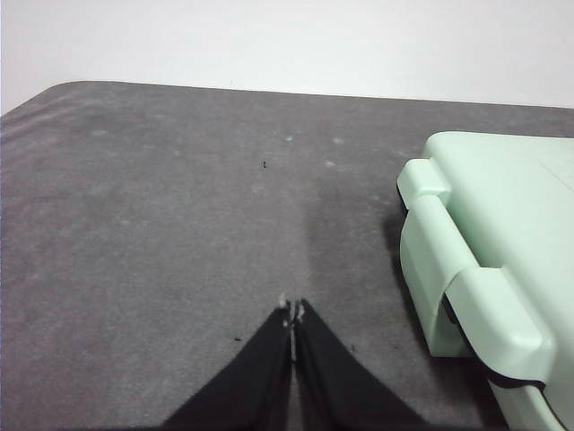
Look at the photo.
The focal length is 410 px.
What's the z-distance of the spot at pixel column 523, row 283 from the camera? No need to be exact.
Answer: 191 mm
How much distance separates the camera from the spot at pixel column 433, row 67? No need to be exact.
Answer: 664 mm
Please tell me the depth of the spot at pixel column 264, row 359 as seen from the camera. No need to be exact.
Answer: 86 mm
